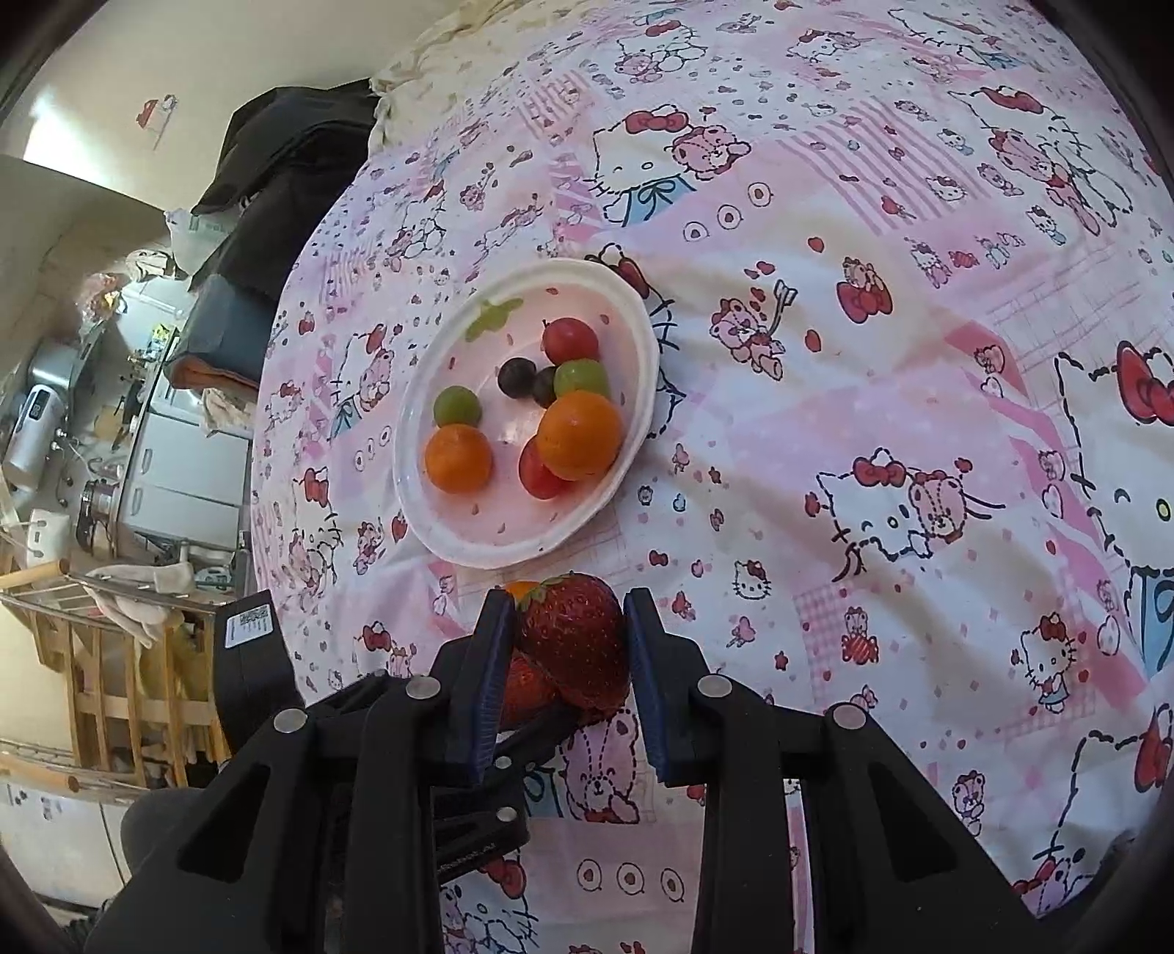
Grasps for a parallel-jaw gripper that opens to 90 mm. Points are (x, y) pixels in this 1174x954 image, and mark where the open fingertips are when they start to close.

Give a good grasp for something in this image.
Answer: [[446, 509], [481, 412]]

